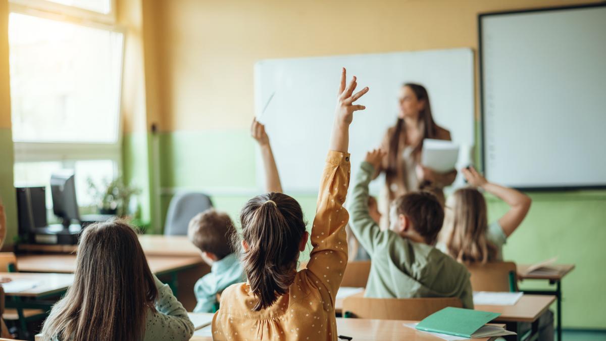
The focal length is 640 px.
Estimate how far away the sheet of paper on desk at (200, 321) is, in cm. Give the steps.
Opposite edges: (187, 315), (213, 315)
True span ≈ 9.1 cm
Span in pixels = 213 − 187 = 26 px
Depth = focal length × true span ÷ span in pixels = 640 × 9.1 ÷ 26 = 224.0 cm
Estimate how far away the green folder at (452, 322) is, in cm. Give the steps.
Opposite edges: (415, 328), (500, 314)
True span ≈ 25.0 cm
Span in pixels = √((500 − 415)² + (328 − 314)²) = 86 px
Depth = focal length × true span ÷ span in pixels = 640 × 25.0 ÷ 86 = 186.0 cm
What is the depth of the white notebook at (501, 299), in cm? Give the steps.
Opposite edges: (472, 296), (521, 296)
True span ≈ 20.4 cm
Span in pixels = 521 − 472 = 49 px
Depth = focal length × true span ÷ span in pixels = 640 × 20.4 ÷ 49 = 266.4 cm
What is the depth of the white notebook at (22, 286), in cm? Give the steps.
Opposite edges: (2, 286), (38, 283)
True span ≈ 17.7 cm
Span in pixels = √((38 − 2)² + (286 − 283)²) = 36 px
Depth = focal length × true span ÷ span in pixels = 640 × 17.7 ÷ 36 = 314.7 cm
